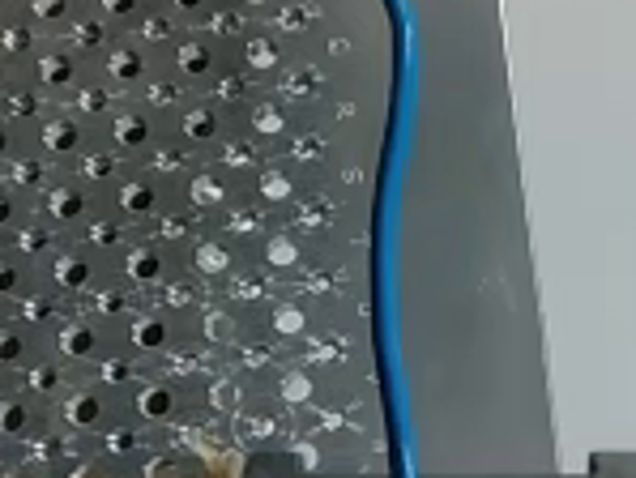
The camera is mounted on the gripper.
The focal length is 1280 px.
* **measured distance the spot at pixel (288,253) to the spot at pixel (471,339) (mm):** 59
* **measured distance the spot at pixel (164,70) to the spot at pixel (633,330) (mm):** 157
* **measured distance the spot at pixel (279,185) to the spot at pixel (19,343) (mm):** 87
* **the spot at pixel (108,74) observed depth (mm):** 387
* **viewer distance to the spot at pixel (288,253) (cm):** 37.6
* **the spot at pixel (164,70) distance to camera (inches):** 15.2
